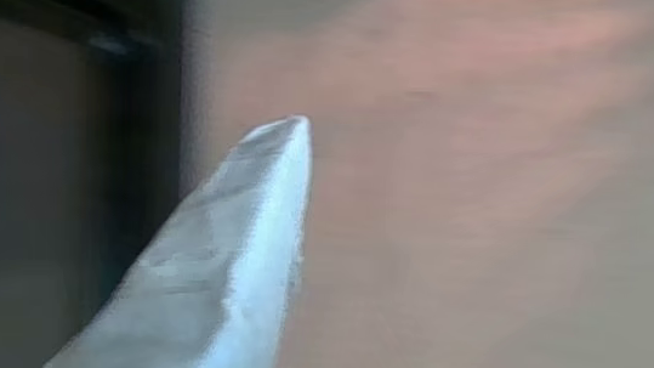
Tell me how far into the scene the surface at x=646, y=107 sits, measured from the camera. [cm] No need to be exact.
33 centimeters
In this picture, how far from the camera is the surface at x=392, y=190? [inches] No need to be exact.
15 inches
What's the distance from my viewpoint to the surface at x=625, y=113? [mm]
337 millimeters
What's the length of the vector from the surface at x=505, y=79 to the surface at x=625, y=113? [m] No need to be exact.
0.06 meters
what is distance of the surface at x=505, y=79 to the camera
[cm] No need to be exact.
36 centimeters
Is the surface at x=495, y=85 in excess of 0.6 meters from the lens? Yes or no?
no
